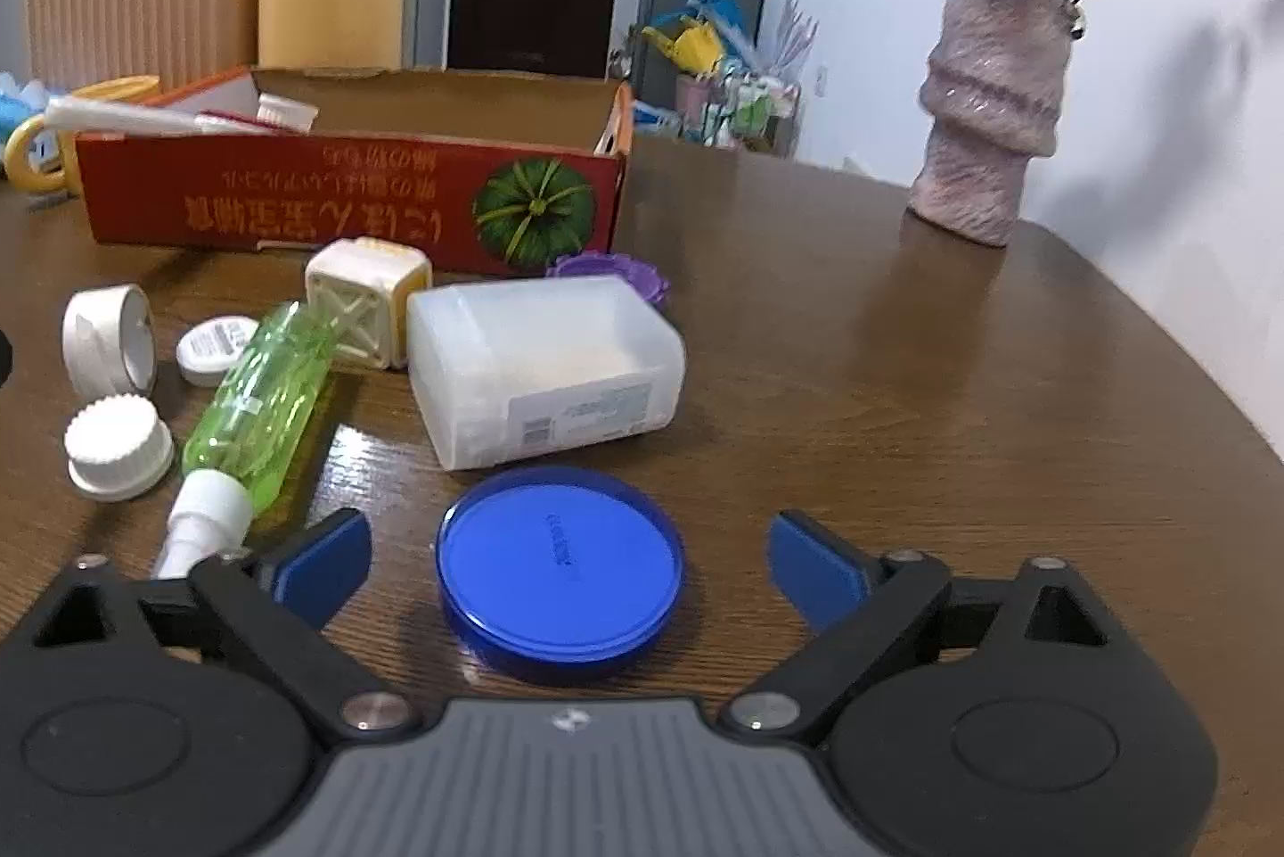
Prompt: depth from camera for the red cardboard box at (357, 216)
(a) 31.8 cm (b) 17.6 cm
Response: a

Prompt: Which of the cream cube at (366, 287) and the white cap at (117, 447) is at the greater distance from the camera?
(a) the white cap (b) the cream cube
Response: b

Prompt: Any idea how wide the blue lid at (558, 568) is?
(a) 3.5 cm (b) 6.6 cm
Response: b

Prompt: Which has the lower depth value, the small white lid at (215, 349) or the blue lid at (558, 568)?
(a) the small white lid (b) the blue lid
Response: b

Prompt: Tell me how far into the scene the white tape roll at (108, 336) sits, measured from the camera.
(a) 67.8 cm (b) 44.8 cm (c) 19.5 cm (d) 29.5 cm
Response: c

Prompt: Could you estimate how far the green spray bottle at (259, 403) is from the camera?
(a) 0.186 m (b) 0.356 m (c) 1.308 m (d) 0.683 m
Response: a

